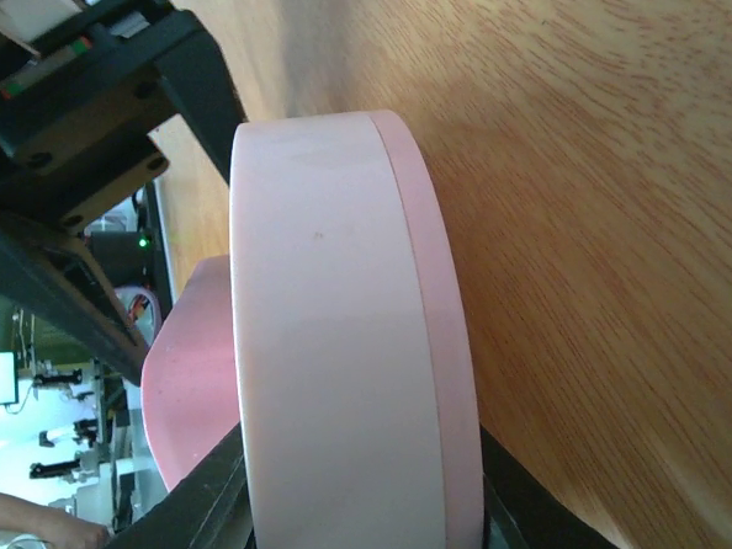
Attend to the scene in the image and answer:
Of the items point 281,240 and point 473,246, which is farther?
point 473,246

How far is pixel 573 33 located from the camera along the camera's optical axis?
88 millimetres

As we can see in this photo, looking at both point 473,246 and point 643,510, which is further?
point 473,246

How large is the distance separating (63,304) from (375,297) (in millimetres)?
126

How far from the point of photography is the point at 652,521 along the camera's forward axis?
80 mm

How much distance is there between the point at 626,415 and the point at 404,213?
0.053 m

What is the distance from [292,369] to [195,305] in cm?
8.1

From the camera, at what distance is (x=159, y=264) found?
515 millimetres

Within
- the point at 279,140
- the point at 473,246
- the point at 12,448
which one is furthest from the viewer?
the point at 12,448

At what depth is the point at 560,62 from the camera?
0.091 metres

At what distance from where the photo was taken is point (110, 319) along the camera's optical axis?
6.60 inches

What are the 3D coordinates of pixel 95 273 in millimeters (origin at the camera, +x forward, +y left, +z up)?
(180, 102, 0)

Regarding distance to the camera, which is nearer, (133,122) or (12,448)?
(133,122)

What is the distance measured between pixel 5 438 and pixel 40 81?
364.7 cm

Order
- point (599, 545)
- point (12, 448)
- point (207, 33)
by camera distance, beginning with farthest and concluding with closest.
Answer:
point (12, 448)
point (207, 33)
point (599, 545)

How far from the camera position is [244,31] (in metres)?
0.256

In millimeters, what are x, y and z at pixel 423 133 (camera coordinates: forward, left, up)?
(128, -15, 37)

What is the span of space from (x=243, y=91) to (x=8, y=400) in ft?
11.528

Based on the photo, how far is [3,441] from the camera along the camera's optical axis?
9.550ft

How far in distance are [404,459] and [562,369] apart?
0.048 m

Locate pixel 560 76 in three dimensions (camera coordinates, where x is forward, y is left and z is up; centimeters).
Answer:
(9.1, -3.7, 3.7)

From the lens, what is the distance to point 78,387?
3037 millimetres

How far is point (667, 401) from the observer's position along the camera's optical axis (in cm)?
7.7
